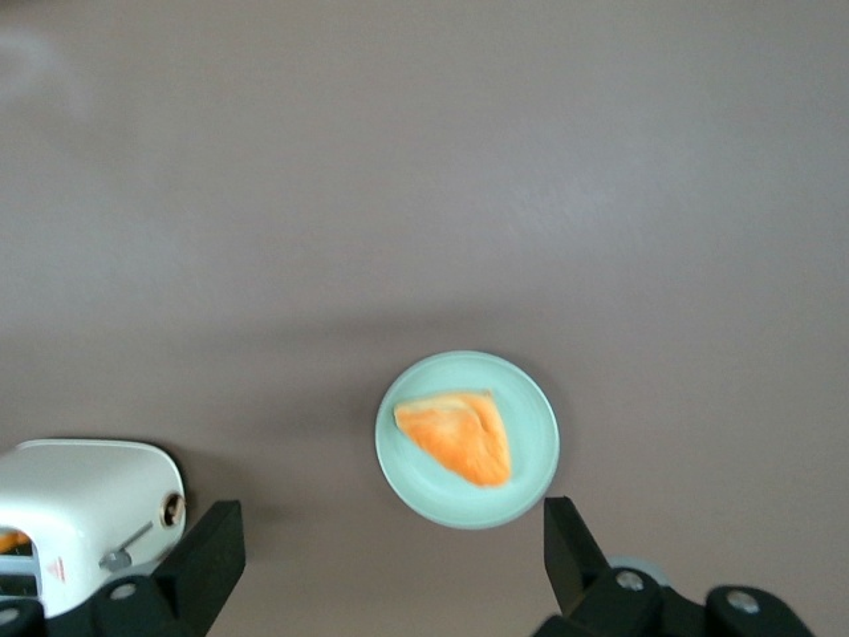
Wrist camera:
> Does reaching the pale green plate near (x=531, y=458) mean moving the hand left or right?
Right.
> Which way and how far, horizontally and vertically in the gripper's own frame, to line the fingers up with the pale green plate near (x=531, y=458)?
Right: 5 inches and down: 6 inches.
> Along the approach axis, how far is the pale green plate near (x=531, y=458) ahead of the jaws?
16 inches.
